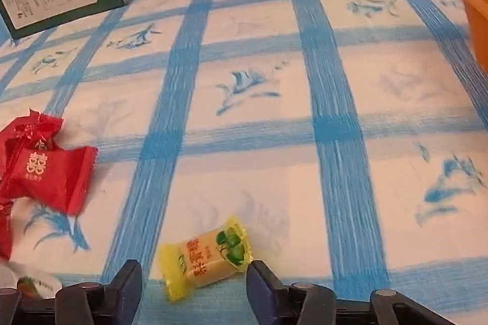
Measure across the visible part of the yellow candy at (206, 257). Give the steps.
True size: about 4.4 cm
Edge pixels: (161, 276), (249, 241)
Size in pixels = sqrt((249 - 161)^2 + (276 - 241)^2) = 95 px
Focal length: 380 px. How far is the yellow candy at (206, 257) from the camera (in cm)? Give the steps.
Distance = focal length * true size / size in pixels = 380 * 4.4 / 95 = 17.6 cm
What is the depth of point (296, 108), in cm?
23.8
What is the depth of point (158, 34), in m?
0.364
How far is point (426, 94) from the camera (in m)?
0.214
